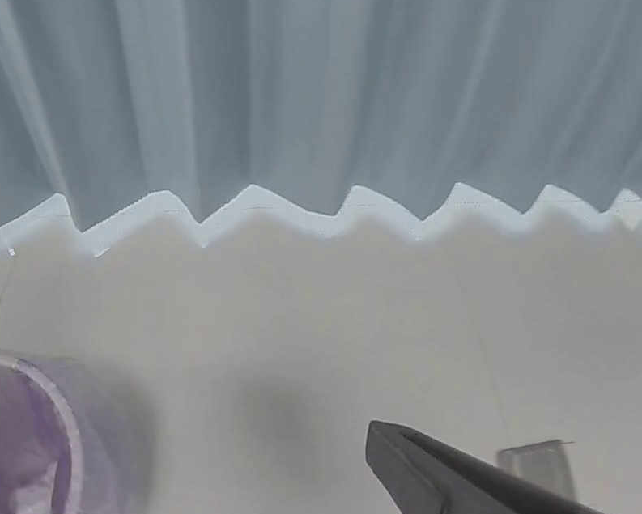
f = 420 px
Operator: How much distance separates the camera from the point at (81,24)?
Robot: 42.9 cm
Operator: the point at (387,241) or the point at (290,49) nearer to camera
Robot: The point at (290,49)
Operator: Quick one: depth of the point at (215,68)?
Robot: 50.9 cm
